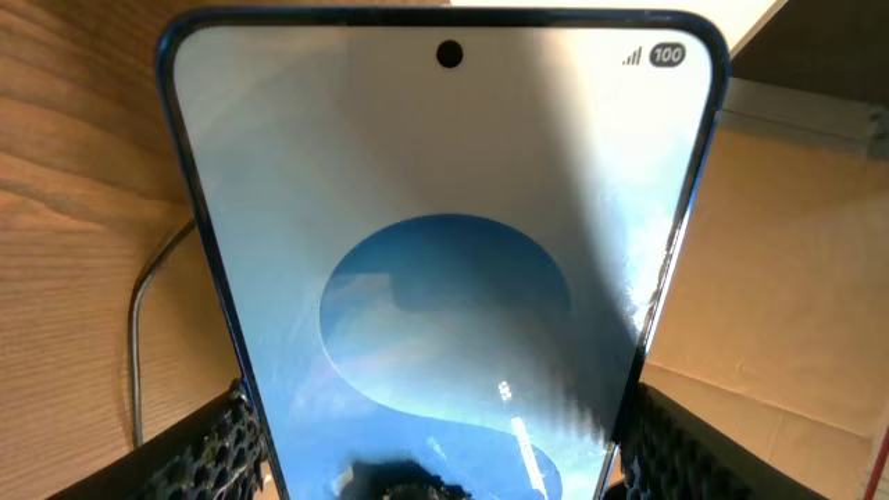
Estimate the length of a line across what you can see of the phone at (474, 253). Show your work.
True size ≈ 7.8 cm
Edges: (206, 252), (674, 255)
Size in the image = √((674 - 206)² + (255 - 252)²) = 468 px
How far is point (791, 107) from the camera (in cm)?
70.3
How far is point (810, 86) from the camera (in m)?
0.69
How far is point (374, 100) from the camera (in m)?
0.06
